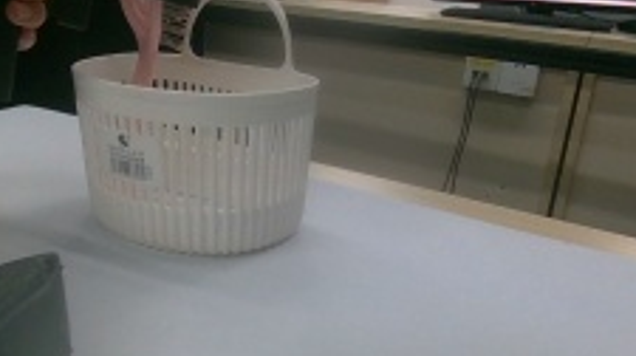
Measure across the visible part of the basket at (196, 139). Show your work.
Real size ≈ 14.0 cm
Opposite edges: (84, 137), (314, 106)
Size in pixels = √((314 − 84)² + (137 − 106)²) = 232 px
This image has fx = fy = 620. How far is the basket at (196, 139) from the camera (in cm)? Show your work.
Depth = focal length × real size / size in pixels = 620 × 14.0 / 232 = 37.4 cm
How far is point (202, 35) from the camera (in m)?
1.876
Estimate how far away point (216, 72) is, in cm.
44.0
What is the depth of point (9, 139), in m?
0.577
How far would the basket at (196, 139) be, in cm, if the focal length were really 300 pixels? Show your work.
Depth = focal length × real size / size in pixels = 300 × 14.0 / 232 = 18.1 cm
